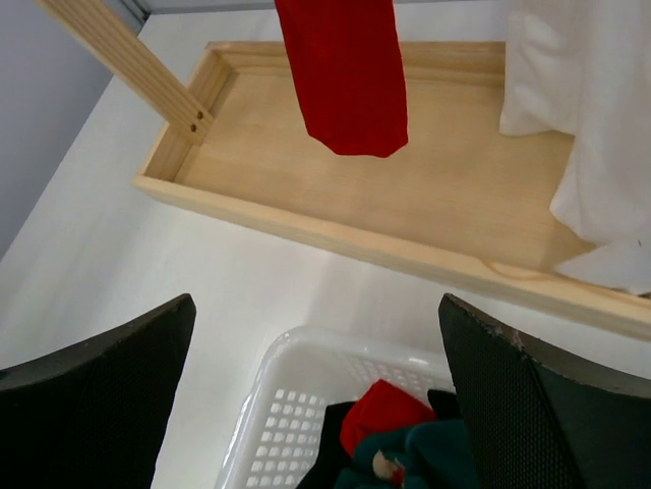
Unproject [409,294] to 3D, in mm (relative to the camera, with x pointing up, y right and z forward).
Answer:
(-45, 80, 378)

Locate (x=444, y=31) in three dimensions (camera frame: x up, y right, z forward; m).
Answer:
(0.265, 0.145, 0.483)

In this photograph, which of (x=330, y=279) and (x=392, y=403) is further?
(x=330, y=279)

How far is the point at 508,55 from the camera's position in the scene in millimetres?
321

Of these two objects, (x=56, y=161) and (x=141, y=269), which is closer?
(x=141, y=269)

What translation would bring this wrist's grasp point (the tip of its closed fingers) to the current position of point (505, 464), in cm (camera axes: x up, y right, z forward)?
(-3.4, 4.9, -5.0)

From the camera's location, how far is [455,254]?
0.32 meters

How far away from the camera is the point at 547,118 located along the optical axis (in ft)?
1.13

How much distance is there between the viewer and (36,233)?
2.130ft

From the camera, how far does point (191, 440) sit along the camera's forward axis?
0.41m

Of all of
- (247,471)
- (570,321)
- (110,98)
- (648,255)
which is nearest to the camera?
(648,255)

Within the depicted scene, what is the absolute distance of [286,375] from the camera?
291 millimetres

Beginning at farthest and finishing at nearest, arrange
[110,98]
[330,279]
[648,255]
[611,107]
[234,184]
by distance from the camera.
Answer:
1. [110,98]
2. [234,184]
3. [330,279]
4. [611,107]
5. [648,255]

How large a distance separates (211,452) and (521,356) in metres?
0.39

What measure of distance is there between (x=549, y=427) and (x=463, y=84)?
42.7 centimetres

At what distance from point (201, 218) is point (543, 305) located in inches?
15.72

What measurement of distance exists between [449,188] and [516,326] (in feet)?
0.48

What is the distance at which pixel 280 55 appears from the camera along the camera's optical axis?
513mm

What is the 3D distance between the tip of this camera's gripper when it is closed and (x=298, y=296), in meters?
0.28

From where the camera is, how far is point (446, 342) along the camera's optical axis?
151 millimetres

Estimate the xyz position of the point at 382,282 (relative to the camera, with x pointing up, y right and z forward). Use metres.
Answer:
(-0.034, 0.057, 0.393)

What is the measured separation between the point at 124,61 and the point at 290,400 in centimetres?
40.5

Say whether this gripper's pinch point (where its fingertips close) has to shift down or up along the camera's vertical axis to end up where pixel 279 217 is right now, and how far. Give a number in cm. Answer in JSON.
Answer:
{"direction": "up", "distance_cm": 5.1}

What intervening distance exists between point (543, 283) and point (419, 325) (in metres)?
0.11

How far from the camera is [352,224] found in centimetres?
42.6

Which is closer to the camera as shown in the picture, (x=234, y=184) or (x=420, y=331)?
(x=420, y=331)

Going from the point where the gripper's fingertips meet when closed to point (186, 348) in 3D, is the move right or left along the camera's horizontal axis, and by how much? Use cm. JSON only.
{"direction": "left", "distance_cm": 4.6}
